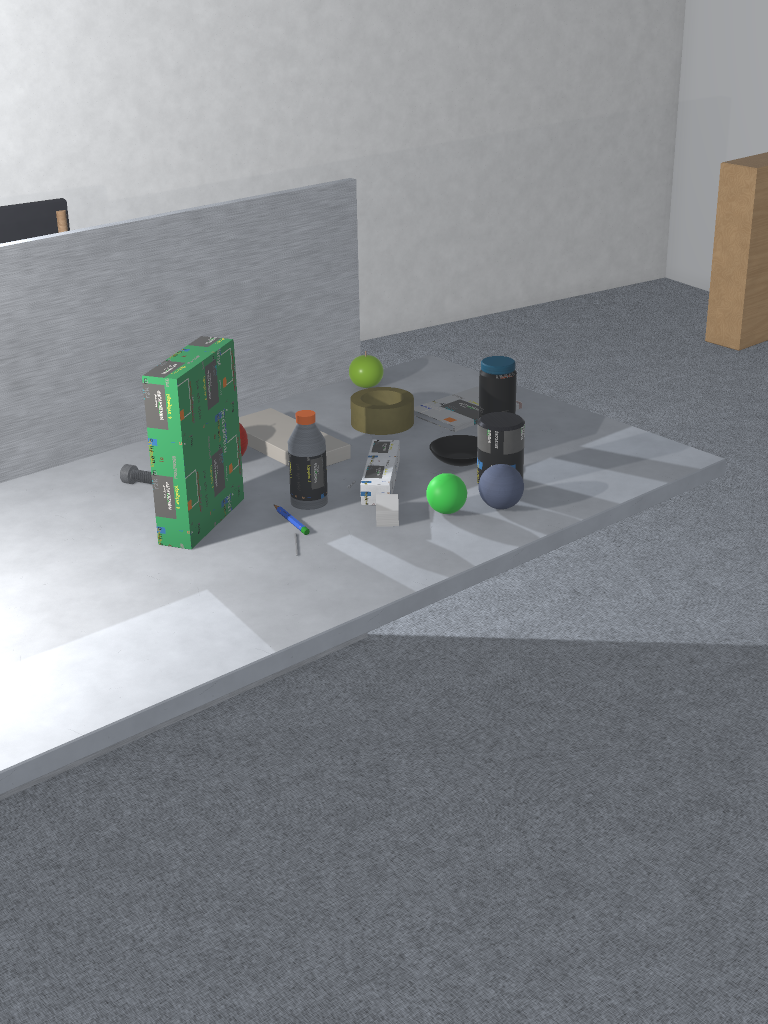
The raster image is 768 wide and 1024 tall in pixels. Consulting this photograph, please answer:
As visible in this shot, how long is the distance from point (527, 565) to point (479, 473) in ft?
4.785

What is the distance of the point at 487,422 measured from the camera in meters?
2.123

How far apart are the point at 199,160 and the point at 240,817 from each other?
274.0cm

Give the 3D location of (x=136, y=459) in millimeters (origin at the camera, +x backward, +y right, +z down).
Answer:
(-2294, -417, -89)

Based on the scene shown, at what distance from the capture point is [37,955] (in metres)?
2.322

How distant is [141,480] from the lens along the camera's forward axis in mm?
2186

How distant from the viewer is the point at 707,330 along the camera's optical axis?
520.4cm

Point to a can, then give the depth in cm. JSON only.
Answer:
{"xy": [500, 441], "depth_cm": 211.0}

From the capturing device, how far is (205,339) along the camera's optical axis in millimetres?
2030

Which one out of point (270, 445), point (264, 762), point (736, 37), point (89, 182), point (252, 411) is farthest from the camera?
point (736, 37)

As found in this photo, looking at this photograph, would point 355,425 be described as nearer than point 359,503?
No

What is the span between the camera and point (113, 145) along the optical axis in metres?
4.502

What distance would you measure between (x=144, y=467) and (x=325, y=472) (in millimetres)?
350

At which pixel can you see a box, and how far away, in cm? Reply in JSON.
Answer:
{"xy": [194, 440], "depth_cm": 194.9}

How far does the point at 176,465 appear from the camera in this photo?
193.2cm

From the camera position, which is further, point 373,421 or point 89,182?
point 89,182

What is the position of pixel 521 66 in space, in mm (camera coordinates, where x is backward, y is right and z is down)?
(-5243, 530, -1716)

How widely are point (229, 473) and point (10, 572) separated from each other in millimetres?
359

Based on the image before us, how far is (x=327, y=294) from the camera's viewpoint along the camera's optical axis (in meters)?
2.846
